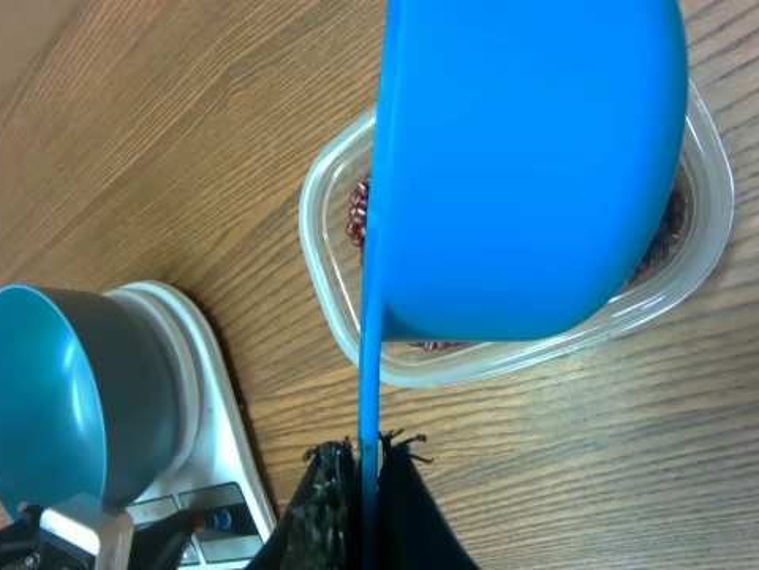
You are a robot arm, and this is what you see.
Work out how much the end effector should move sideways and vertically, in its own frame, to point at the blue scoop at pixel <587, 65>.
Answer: right by 3.1 cm, up by 6.9 cm
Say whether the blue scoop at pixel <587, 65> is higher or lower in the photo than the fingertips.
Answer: higher
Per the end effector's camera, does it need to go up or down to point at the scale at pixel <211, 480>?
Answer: down
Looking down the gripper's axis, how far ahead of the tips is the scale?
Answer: roughly 19.5 cm
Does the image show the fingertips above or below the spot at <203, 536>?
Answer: above
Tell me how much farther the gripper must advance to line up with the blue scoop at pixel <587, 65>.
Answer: roughly 1.1 cm
